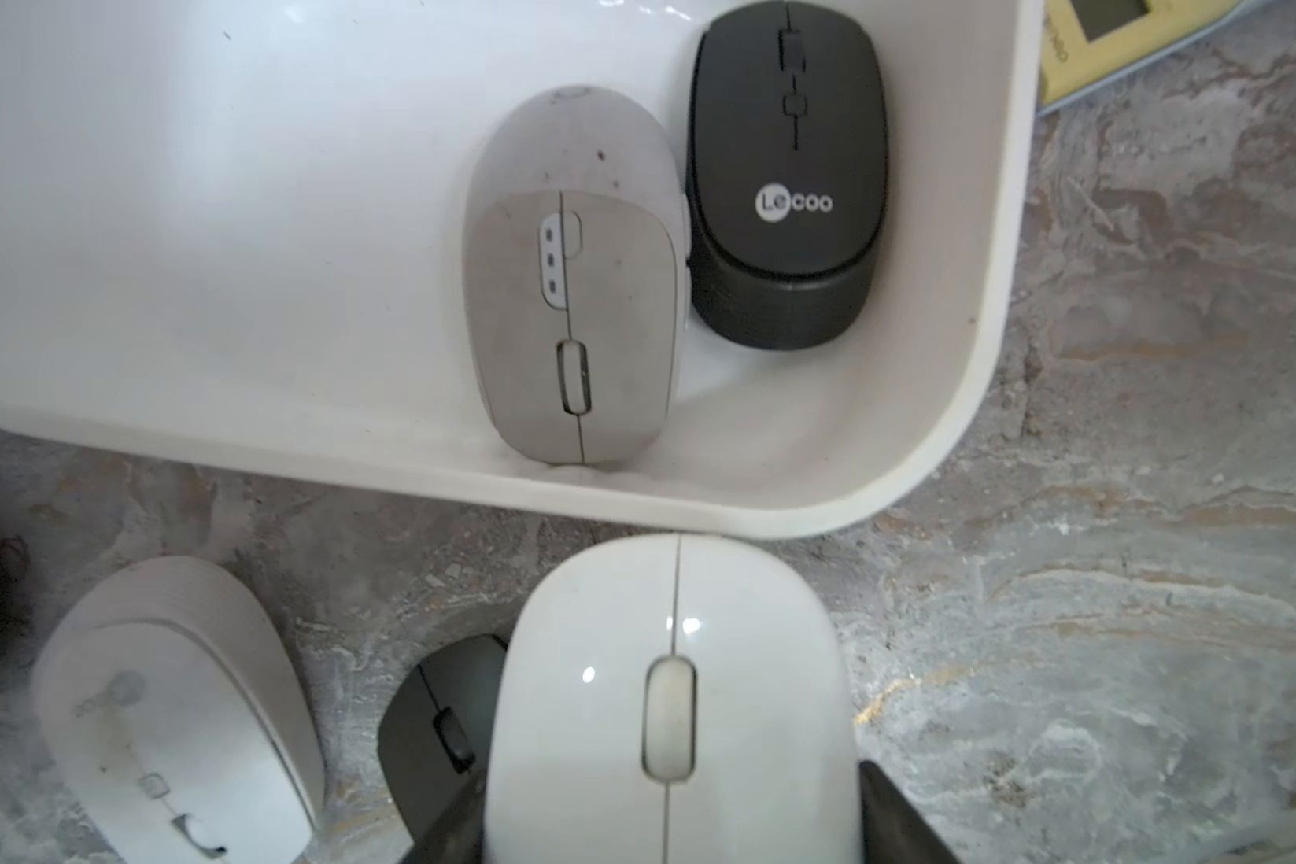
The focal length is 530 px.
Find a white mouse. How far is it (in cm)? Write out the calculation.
Position in the image: (673, 778)
Endpoints: (492, 739), (853, 739)
Span in the image = 853 - 492 = 361 px
Physical span ~ 5.1 cm
Depth = focal length * physical span / span in the image = 530 * 5.1 / 361 = 7.5 cm
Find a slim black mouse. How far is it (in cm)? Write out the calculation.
Position in the image: (788, 96)
Endpoints: (687, 175), (887, 175)
Span in the image = 887 - 687 = 200 px
Physical span ~ 5.3 cm
Depth = focal length * physical span / span in the image = 530 * 5.3 / 200 = 14.0 cm
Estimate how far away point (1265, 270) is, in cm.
17.7
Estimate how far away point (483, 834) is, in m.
0.08
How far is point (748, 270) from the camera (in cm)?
13.9
